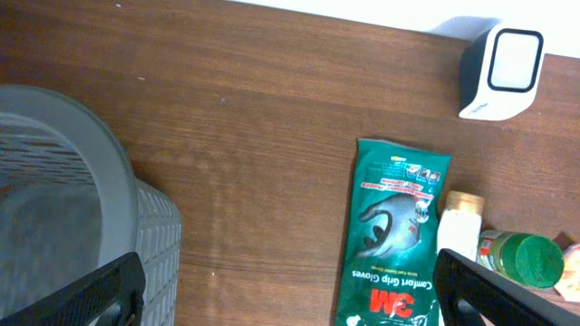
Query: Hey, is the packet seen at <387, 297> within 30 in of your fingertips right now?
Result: Yes.
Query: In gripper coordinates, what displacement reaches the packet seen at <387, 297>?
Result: Right 5.2 in, then down 10.7 in, then forward 8.3 in.
